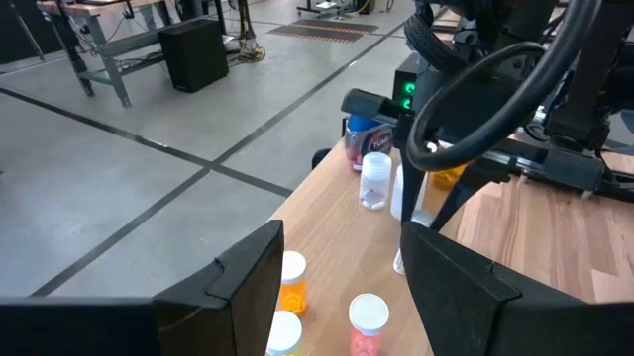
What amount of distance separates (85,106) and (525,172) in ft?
12.169

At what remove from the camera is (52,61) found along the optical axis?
4173mm

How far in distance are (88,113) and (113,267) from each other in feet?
6.923

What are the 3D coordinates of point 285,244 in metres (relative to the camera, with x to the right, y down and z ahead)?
(-0.035, 0.067, 0.339)

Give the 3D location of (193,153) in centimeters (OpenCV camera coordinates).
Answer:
(-93.0, -20.1, 237.4)

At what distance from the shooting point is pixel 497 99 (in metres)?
0.221

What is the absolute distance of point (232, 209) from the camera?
1.877m

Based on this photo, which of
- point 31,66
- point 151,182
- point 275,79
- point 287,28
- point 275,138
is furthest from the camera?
point 287,28

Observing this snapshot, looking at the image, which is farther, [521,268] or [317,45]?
[317,45]

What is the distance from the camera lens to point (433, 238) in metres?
0.089

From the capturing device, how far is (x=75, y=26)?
2.868 meters

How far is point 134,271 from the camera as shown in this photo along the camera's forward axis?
1535 millimetres

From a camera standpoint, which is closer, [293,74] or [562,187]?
[562,187]

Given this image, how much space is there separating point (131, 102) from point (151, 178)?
1428 mm

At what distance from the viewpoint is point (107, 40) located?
2756mm

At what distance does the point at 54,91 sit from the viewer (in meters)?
3.399

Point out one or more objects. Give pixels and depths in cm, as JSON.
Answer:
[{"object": "orange bottle", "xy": [292, 282], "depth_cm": 23.9}, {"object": "blue bottle", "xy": [359, 139], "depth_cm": 40.2}]

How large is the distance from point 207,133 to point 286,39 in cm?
285.5
